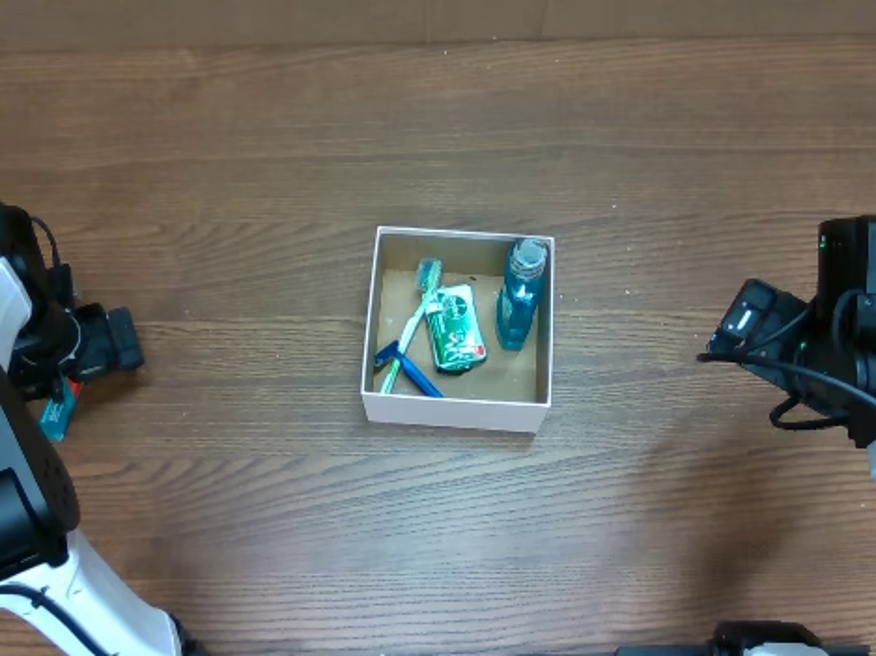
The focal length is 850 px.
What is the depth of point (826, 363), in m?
0.513
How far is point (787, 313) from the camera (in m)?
0.648
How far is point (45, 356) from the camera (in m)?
0.787
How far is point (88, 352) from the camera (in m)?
0.837
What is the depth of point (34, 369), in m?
0.828
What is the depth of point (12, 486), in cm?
49.0
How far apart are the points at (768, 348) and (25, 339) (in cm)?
61.7
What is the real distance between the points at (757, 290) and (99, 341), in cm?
60.7
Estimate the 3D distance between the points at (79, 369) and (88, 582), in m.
0.311
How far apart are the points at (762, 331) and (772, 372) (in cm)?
3.2
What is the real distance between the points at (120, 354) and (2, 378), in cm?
36.4
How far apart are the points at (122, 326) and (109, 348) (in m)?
0.038
